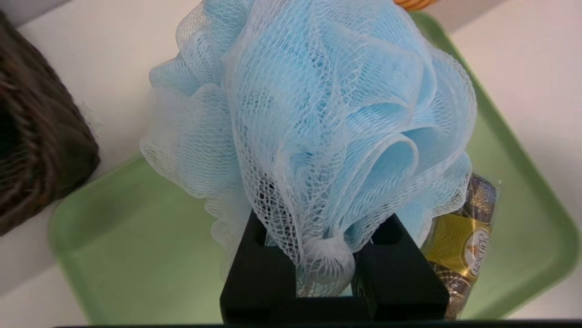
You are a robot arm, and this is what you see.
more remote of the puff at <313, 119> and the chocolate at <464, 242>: The chocolate
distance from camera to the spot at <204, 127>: 0.142 m
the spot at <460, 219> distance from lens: 0.222 m
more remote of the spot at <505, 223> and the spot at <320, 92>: The spot at <505, 223>
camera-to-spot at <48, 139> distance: 0.159 m
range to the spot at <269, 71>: 0.103 m
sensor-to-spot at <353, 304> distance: 0.093 m
